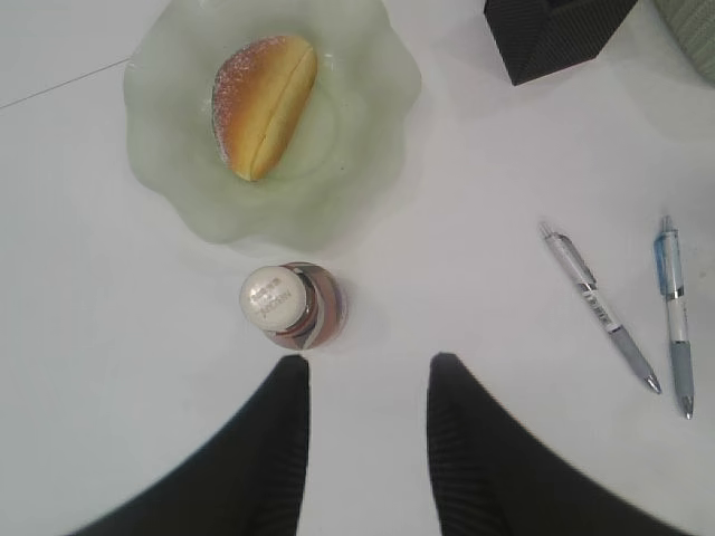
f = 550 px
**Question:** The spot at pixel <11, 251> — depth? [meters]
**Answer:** 0.452 m or so.

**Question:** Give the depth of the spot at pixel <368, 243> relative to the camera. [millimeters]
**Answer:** Roughly 436 mm from the viewpoint.

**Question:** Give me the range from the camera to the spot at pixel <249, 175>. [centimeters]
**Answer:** Maybe 40.9 cm.

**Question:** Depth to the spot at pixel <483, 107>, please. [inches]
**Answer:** Looks like 17.7 in.

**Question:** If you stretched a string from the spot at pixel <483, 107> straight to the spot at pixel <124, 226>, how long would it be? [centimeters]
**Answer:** They're about 30.7 cm apart.

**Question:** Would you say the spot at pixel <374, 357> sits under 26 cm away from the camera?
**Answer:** no

